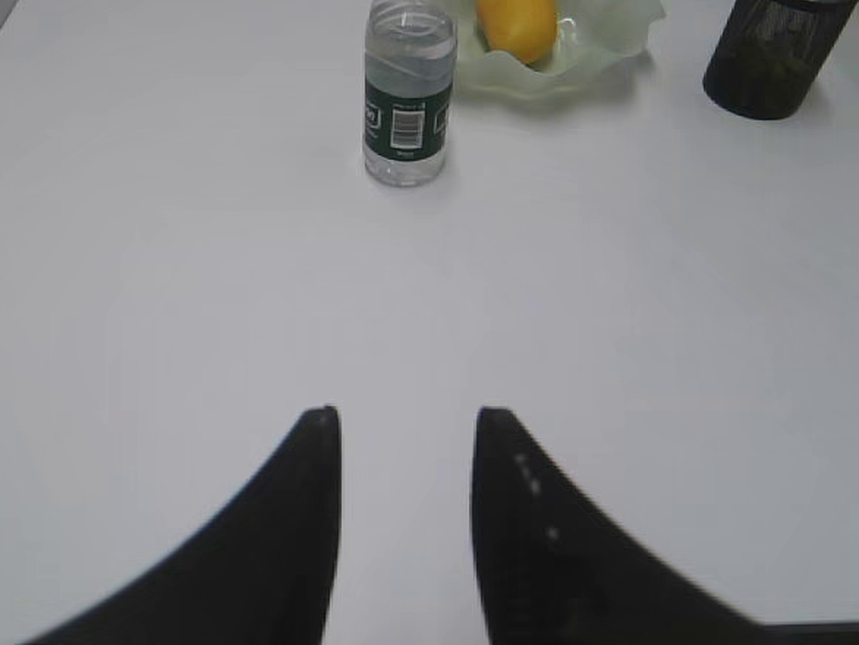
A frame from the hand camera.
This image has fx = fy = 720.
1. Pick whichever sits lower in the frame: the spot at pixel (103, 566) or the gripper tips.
The spot at pixel (103, 566).
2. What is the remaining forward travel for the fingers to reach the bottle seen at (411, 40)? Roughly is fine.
Roughly 0.35 m.
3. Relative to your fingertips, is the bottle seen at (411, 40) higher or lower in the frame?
Higher.
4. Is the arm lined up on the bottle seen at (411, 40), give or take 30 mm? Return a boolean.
false
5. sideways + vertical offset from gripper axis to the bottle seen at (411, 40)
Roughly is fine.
Right: 0.01 m, up: 0.04 m.
